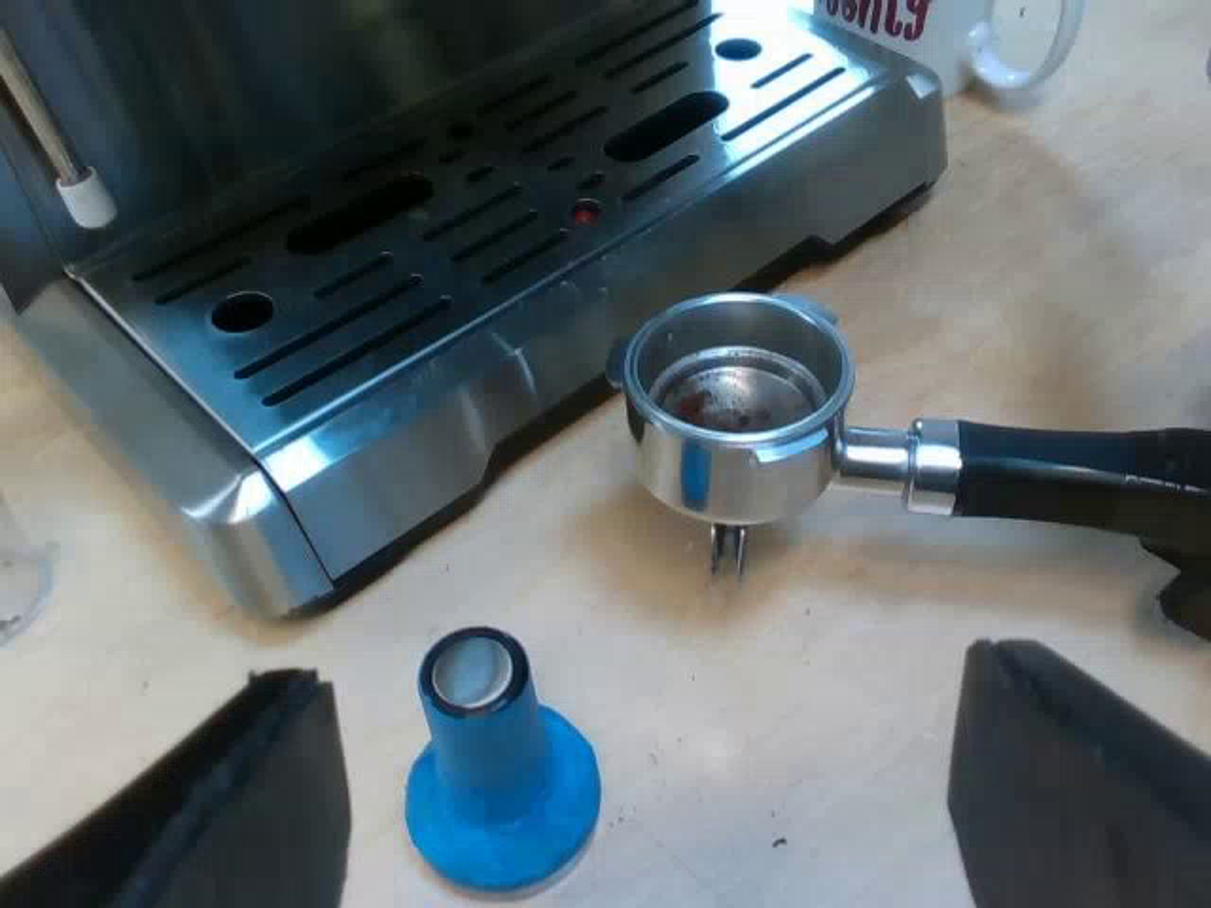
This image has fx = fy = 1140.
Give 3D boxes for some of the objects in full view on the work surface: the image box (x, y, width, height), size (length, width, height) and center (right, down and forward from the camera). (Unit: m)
1. blue coffee tamper: [405, 628, 195, 263], [0.049, 0.038, 0.070], [-0.026, 0.076, 0.276] m

